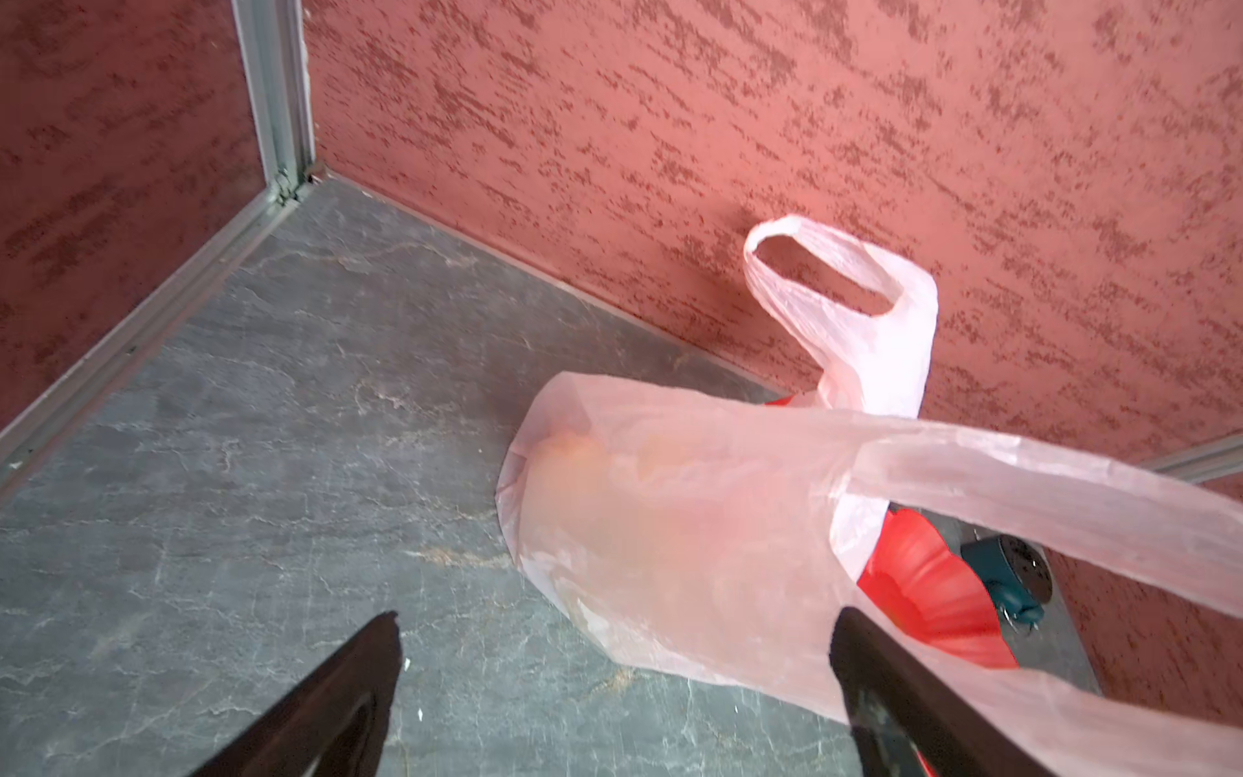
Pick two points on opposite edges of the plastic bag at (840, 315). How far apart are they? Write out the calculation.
Physical size ≈ 12.3 cm
Edge pixels: (764, 308), (935, 324)
Size in pixels = √((935 − 764)² + (324 − 308)²) = 172 px
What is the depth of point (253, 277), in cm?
36.4
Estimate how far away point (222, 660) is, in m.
0.251
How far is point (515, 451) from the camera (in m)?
0.385
